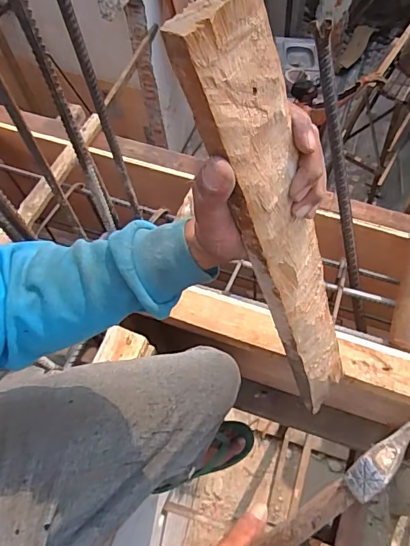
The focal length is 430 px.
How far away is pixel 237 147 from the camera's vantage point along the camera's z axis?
23.2 cm

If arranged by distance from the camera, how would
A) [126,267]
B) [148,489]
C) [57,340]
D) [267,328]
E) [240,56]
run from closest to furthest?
1. [240,56]
2. [126,267]
3. [57,340]
4. [148,489]
5. [267,328]

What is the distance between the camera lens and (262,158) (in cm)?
25.2

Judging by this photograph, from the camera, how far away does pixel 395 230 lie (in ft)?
2.36

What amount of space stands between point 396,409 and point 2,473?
0.71 metres

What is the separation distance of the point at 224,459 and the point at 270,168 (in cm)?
88.8

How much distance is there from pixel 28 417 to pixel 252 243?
0.36m

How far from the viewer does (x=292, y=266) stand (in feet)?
1.12

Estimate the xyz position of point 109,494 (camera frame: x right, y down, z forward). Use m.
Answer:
(-0.103, 0.249, 0.556)

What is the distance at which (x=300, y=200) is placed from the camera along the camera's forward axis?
0.29 m

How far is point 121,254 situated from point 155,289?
0.04m

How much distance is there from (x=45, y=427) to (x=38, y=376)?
77 millimetres

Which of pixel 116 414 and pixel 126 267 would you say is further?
pixel 116 414

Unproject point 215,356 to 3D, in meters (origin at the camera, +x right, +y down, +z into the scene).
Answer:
(0.020, 0.107, 0.614)

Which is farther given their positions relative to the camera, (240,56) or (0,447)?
(0,447)

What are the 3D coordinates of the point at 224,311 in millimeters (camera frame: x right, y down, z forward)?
(35, 53, 679)

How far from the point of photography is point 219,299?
27.40 inches

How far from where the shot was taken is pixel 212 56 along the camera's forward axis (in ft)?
0.63

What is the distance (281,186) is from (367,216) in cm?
52.2

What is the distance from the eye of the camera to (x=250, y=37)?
207 mm

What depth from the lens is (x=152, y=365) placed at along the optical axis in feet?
1.95

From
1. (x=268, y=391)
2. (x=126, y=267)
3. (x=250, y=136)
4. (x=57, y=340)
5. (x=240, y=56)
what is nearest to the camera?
(x=240, y=56)

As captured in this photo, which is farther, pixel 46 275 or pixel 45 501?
pixel 45 501
